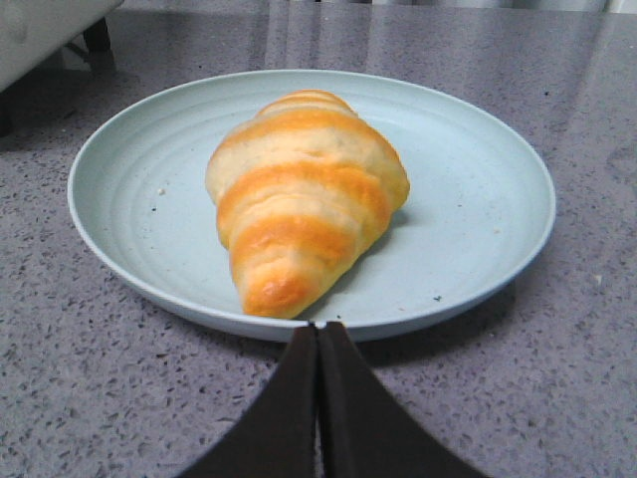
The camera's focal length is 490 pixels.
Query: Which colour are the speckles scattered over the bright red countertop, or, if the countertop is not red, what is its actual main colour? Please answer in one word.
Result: Grey
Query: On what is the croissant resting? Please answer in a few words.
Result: On a pale plate
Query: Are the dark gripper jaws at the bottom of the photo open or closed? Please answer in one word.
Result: Closed
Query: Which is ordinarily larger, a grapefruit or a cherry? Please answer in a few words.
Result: A grapefruit is larger
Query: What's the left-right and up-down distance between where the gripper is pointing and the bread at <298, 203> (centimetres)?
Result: left: 0.8 cm / up: 1.9 cm
